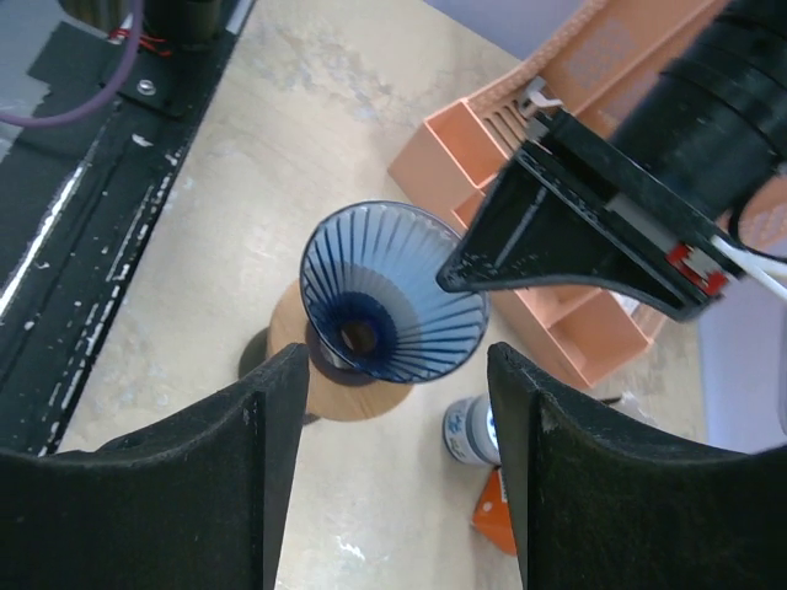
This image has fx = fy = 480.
Left of the end effector or right of it, where's the small blue-white can near [474, 430]?

right

What is the distance that the fingertips are from the cone near [394, 295]? Round it.

approx. 13 cm

How far does the TCP still need to travel forward to reach the level of the small blue-white can near [474, 430]? Round it.

approx. 10 cm

